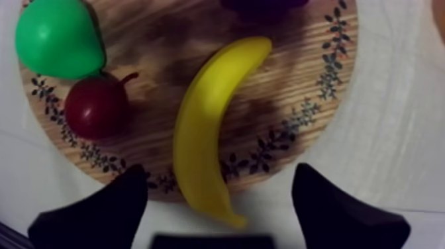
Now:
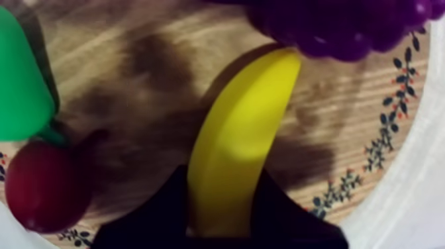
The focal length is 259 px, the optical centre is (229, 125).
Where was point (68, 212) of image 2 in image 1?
[107, 117]
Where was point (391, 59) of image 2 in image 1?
[322, 16]
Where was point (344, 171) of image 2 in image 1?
[303, 99]
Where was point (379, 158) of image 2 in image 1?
[331, 89]
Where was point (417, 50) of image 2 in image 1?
[344, 8]
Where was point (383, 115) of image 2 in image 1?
[325, 55]
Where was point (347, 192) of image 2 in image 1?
[310, 117]
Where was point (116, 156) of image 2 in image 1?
[141, 93]
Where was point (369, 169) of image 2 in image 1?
[324, 98]
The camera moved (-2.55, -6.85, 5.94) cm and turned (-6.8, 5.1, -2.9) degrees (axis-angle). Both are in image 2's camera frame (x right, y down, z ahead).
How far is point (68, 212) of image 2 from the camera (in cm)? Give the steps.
In image 1: (107, 117)
Lens distortion: too large to triangulate
Depth by eye ~ 9.5 cm
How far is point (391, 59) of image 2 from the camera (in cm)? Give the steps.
In image 1: (322, 16)
Lens distortion: too large to triangulate
Depth by eye ~ 11.8 cm
